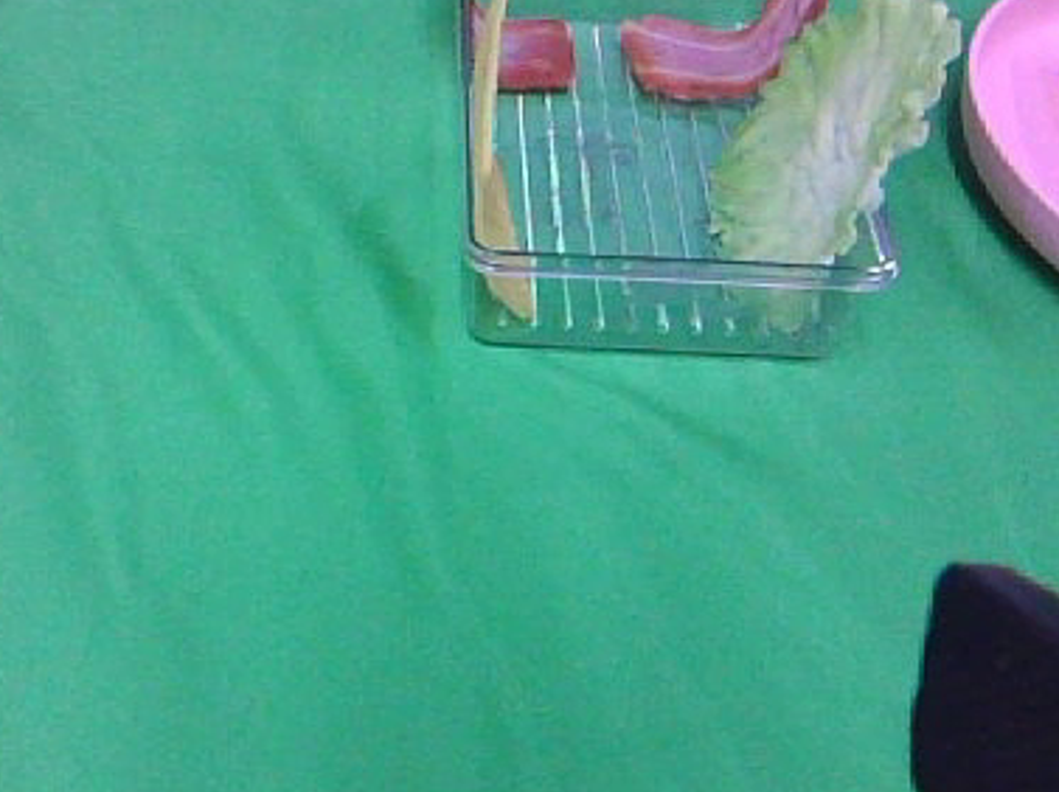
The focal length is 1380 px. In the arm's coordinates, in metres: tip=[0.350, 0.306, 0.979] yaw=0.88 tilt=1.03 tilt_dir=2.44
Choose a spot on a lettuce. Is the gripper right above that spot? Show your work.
Lettuce: pixel (852, 94)
Going straight down, the gripper lands: below the image
Offset right in the image: about 0.173 m
Offset up in the image: about 0.287 m
Image right, in the arm's axes = (cos(yaw), sin(yaw)) = (cos(0.88), sin(0.88)) = (0.637, 0.771)
Image up, in the arm's axes = (-sin(yaw), cos(yaw)) = (-0.771, 0.637)
Move = offset right * image right + offset up * image up = 0.173 * (0.637, 0.771) + 0.287 * (-0.771, 0.637) = (-0.111, 0.316) m
New position = tip + move = (0.350, 0.306) + (-0.111, 0.316) = (0.239, 0.622) m
Length of the move = sqrt((-0.111)^2 + 0.316^2) = 0.335 m
Lined up (within 0.02 m)? 0.335 >= 0.02, so no
